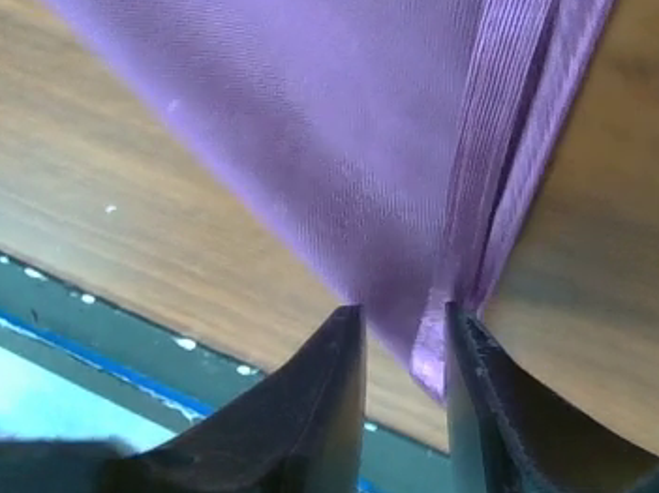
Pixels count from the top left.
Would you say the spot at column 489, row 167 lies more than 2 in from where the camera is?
yes

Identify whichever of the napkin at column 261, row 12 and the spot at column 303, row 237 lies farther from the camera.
the spot at column 303, row 237

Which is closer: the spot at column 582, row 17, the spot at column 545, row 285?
the spot at column 582, row 17

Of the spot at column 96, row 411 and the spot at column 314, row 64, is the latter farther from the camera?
no

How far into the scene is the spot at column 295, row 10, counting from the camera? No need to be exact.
4 in

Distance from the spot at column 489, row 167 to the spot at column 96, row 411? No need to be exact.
14 in

